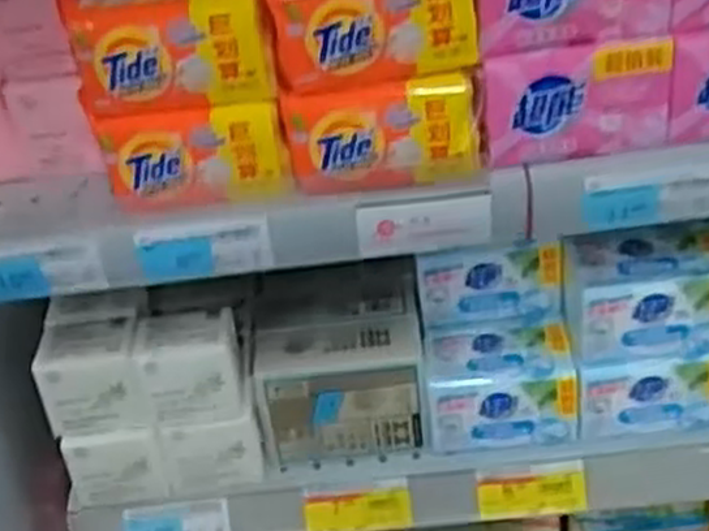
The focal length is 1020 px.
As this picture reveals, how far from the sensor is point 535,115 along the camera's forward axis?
594 mm

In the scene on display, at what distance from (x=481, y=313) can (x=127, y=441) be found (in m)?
0.282

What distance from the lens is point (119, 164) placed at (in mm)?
592

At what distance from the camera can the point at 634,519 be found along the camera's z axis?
0.835m

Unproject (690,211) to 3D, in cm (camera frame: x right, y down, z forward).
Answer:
(20.5, -3.3, 62.4)

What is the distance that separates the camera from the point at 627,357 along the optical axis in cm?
72.1

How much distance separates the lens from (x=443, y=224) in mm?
612

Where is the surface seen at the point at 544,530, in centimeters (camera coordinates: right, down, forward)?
(17.0, 23.8, 91.0)

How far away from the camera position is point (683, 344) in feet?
2.355

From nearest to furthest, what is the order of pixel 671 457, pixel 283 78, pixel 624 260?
pixel 283 78 < pixel 624 260 < pixel 671 457

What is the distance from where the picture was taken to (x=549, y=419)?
0.742m

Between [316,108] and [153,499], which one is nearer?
[316,108]

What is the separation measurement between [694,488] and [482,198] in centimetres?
36.3

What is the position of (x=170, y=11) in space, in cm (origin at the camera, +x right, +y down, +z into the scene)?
(-10.0, -13.8, 55.5)

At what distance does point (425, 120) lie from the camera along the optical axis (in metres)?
0.581

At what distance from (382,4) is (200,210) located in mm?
161

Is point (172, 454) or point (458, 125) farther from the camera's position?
point (172, 454)

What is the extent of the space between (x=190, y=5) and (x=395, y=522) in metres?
0.413

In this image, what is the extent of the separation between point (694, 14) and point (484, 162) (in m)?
0.142

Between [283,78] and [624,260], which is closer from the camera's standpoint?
[283,78]

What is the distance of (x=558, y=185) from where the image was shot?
0.612 metres

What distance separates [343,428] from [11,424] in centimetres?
24.4

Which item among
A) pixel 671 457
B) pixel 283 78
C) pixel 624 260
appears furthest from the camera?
pixel 671 457
